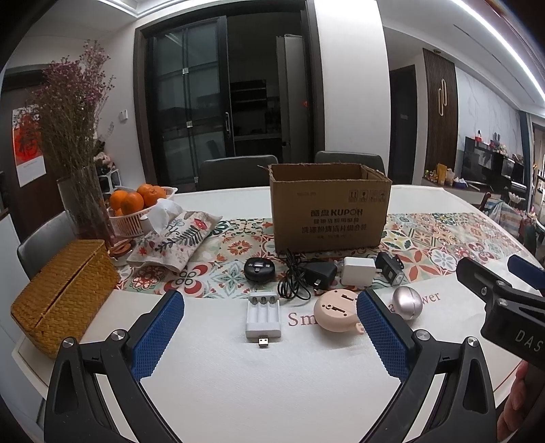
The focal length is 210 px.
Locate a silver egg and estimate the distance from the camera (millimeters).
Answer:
[407, 302], 243 millimeters

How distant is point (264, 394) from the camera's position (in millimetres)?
184

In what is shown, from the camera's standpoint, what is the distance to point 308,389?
0.186 metres

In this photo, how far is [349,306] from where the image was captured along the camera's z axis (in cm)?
24.7

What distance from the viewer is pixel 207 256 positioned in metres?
0.425

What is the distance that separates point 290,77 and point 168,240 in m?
1.720

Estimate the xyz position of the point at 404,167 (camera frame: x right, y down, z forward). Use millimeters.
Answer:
(2195, -1055, 2798)

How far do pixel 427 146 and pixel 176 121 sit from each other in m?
3.005

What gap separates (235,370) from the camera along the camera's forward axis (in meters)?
0.212

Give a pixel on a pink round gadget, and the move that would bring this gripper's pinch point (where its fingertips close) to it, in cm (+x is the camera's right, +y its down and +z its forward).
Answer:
[336, 312], offset (8.4, 6.8, 11.3)

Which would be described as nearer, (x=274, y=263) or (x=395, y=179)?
(x=274, y=263)

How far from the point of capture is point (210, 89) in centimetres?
136.8

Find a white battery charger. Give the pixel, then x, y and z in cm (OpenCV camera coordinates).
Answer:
[263, 319], at (-0.9, 12.3, 27.6)

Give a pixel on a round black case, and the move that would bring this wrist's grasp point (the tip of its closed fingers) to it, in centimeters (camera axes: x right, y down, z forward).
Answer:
(260, 269), offset (-1.7, 2.8, 21.3)

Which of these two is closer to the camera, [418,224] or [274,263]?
[274,263]

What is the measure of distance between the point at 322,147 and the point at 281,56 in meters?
0.908

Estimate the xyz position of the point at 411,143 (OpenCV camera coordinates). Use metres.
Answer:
(2.176, -1.358, 2.483)

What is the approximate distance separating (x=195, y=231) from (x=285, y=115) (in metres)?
1.554

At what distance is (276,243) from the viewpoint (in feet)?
1.320

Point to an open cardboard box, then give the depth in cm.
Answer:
[329, 208], 36.4 cm

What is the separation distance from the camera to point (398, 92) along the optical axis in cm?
241.6

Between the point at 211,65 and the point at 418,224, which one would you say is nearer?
the point at 418,224

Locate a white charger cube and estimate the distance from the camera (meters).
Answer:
[358,271], 0.310 meters
